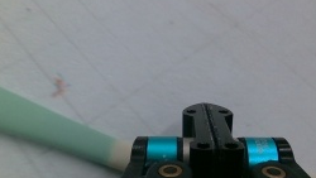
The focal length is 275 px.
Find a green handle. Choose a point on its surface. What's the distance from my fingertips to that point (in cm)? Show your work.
Where the fingertips would meet: pixel (203, 130), depth ≈ 11.2 cm
Green handle: pixel (5, 111), depth ≈ 11.2 cm
Forward = object depth − fingertip depth = 11.2 − 11.2 = 0.0 cm
Right of the fingertips ≈ -8.1 cm
Down from the fingertips ≈ -0.8 cm
Straight-line distance = √(forward² + right² + down²) = √(0.0² + (-8.1)² + (-0.8)²) = 8.1 cm
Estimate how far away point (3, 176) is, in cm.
10.2
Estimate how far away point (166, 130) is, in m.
0.12
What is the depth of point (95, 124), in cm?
11.7
